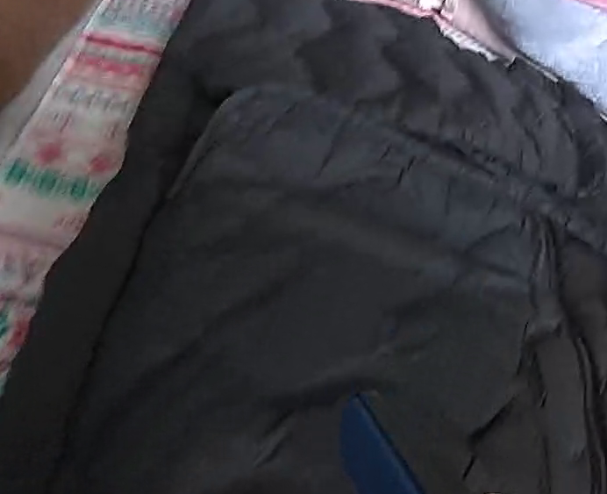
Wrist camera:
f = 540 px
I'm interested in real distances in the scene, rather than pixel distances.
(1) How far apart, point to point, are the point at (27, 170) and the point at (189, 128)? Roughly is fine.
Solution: 89 millimetres
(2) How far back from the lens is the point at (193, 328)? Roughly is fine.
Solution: 194 millimetres
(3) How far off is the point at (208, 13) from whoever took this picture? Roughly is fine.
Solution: 336 millimetres
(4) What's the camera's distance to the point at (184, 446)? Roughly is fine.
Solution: 166 millimetres
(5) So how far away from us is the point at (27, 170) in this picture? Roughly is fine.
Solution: 245 millimetres
